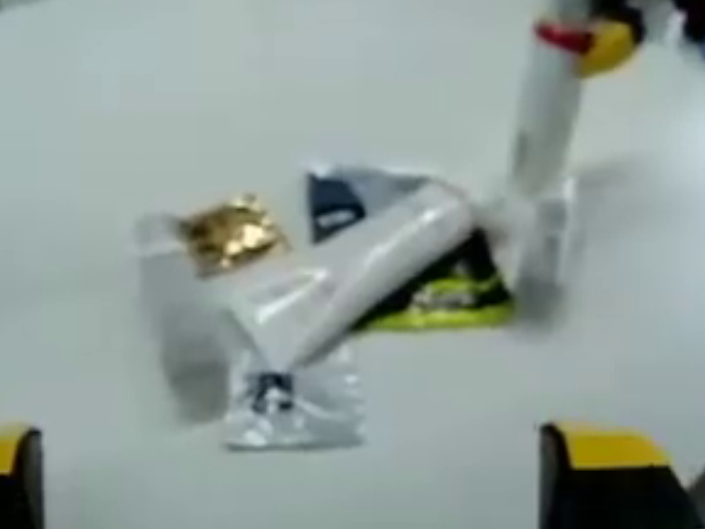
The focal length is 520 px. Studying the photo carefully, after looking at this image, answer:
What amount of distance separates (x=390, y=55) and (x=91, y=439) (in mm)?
532

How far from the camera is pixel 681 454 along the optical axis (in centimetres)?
22.8

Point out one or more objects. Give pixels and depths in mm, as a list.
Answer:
- tube (358, 290): 281 mm

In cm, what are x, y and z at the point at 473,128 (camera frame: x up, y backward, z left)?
(12.3, -46.5, -11.5)

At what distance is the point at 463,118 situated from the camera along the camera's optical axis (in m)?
0.48

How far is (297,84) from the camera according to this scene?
513 mm

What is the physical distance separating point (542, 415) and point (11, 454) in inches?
9.36

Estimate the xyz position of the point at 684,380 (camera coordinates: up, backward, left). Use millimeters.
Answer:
(-74, -264, -203)

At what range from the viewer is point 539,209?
0.34 metres

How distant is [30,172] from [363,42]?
17.12 inches

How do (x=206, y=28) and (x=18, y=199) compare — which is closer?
(x=18, y=199)

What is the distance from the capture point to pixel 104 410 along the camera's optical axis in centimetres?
22.9

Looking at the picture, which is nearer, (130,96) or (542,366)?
(542,366)

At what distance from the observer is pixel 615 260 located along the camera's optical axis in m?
0.34

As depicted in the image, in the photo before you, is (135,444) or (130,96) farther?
(130,96)

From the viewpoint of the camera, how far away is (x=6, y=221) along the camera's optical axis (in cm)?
32.2

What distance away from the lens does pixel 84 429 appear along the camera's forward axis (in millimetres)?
220

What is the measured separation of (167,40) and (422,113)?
37.1 cm
